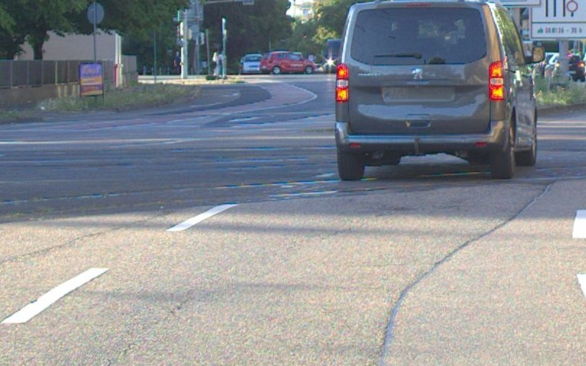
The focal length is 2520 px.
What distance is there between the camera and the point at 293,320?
13.0 metres

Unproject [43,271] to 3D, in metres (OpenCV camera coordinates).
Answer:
(-1.53, 0.54, 15.50)

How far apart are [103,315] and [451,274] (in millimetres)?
2972

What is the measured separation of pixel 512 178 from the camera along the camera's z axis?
25.1 metres

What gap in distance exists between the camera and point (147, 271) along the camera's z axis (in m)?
15.6

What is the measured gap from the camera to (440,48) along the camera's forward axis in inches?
1000

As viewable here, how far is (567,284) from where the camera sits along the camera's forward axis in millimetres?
14809

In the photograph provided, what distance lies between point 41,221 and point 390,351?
7.80 meters

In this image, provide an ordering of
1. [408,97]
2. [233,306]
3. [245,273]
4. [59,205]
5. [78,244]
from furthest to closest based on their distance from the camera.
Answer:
[408,97], [59,205], [78,244], [245,273], [233,306]

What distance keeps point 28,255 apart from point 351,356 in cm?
528

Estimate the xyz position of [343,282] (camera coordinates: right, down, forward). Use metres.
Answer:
(0.30, 0.59, 15.04)

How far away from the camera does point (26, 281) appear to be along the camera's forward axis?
14883 mm

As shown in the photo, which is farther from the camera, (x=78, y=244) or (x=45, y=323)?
(x=78, y=244)

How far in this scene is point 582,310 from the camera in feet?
44.4

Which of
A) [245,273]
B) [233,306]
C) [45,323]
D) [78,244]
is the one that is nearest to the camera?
[45,323]

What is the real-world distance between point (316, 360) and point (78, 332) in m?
1.50

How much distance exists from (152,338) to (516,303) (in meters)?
2.52

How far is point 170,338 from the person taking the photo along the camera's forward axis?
481 inches

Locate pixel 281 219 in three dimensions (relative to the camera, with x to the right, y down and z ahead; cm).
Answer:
(-9, 29, 1966)

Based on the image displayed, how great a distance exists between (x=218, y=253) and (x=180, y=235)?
121 cm

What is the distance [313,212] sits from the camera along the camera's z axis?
20.4m

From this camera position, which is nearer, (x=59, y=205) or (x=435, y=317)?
(x=435, y=317)

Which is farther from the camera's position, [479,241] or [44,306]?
[479,241]
